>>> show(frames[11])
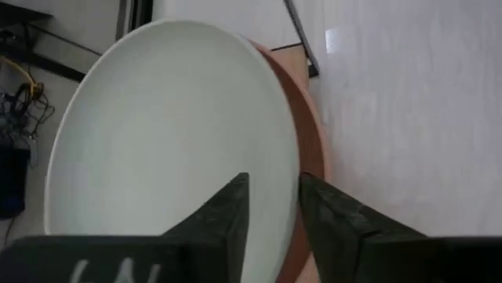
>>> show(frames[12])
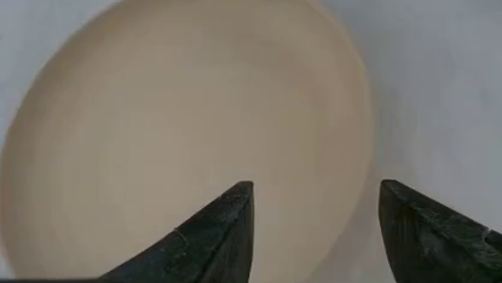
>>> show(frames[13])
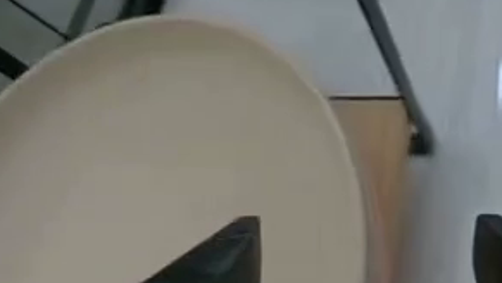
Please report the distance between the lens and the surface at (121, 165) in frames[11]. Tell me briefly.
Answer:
The camera is 17.7 centimeters from the surface at (121, 165) in frames[11].
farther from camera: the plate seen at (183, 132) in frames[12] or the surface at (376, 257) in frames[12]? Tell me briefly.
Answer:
The plate seen at (183, 132) in frames[12], I'd say.
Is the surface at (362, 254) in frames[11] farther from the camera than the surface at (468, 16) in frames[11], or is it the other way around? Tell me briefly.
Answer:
It would be the surface at (468, 16) in frames[11].
